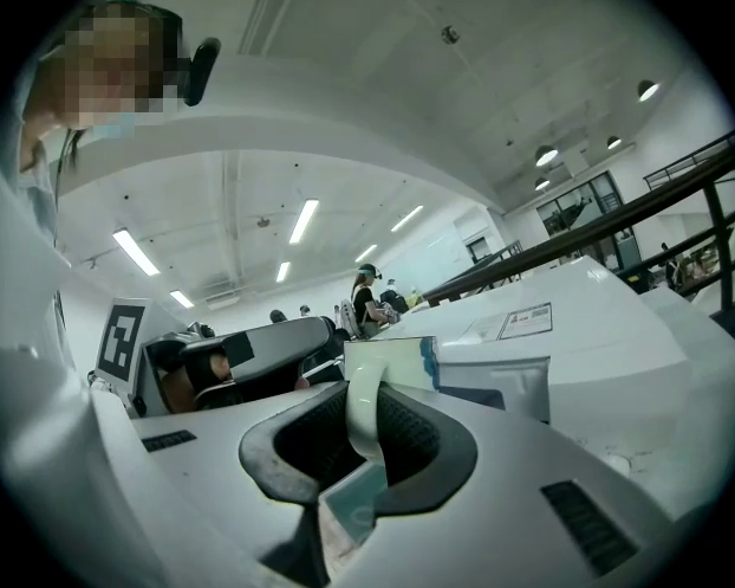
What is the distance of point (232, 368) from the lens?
89 mm

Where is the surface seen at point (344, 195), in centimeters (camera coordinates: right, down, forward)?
(-52.3, -222.8, 373.1)

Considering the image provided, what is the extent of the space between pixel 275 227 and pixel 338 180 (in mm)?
1767

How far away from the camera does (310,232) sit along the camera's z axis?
14.917ft

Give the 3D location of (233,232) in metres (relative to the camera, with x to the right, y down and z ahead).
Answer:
(-2.634, -1.208, 2.923)

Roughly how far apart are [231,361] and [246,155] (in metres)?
3.025

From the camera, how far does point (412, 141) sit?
1.473 metres

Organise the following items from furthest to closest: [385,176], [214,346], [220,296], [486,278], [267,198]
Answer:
1. [220,296]
2. [385,176]
3. [267,198]
4. [486,278]
5. [214,346]

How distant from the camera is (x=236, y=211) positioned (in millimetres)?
2474

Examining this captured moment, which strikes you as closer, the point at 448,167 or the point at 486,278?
the point at 486,278

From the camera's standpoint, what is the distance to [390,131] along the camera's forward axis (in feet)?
4.108

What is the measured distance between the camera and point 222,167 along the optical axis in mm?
1594

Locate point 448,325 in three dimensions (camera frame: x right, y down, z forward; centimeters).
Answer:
(11.8, 4.7, 24.5)

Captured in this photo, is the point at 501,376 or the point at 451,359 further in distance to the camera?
the point at 451,359

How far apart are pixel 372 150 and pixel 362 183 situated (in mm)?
2723

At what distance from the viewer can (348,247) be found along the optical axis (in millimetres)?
5961

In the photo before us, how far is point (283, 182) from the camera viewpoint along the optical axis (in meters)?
2.624

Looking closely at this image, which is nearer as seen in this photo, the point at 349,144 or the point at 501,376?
the point at 501,376

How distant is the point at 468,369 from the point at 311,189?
3.817 meters

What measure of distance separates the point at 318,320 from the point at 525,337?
16.1 cm

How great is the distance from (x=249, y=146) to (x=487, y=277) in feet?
4.694

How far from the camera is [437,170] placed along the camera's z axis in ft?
5.534

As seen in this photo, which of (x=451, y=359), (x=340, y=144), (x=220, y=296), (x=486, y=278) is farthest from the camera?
(x=220, y=296)
